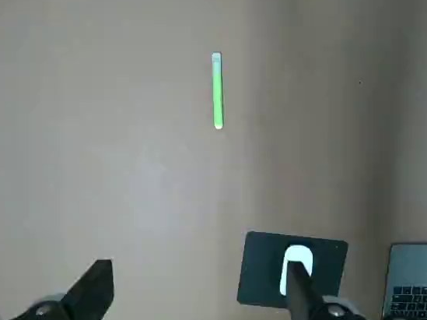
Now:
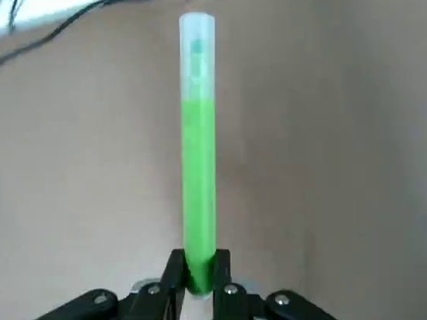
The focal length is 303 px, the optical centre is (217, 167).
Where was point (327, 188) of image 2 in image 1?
[355, 81]
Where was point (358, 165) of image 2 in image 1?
[380, 74]
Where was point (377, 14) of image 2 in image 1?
out of view
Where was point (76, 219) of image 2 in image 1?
[194, 45]
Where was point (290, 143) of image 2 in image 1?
[345, 44]
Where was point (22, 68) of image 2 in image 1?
out of view
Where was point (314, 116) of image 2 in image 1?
[368, 31]
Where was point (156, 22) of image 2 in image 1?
out of view
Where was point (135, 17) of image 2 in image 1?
out of view
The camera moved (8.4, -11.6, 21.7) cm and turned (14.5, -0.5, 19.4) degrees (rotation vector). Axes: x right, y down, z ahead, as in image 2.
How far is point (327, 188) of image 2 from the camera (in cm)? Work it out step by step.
Match in image 1: (355, 81)
Lens distortion: small
Without the rotation = (355, 81) rotated by (-14.5, 0.5, -19.4) degrees = (328, 120)
Shift in y = 120 - 188 = -68 px
Pixels from centre = 120 - 167 = -47 px
Depth = (focal length * move down - pixels from centre * move ahead) / shift = (303 * (-11.6) - (-47) * 21.7) / (-68) = (-3514.8 - (-1019.9)) / (-68) = -2494.9 / (-68) = 36.7 cm
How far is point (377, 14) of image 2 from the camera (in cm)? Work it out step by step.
Match in image 1: out of view, so can't triangulate
Estimated depth: about 37.4 cm
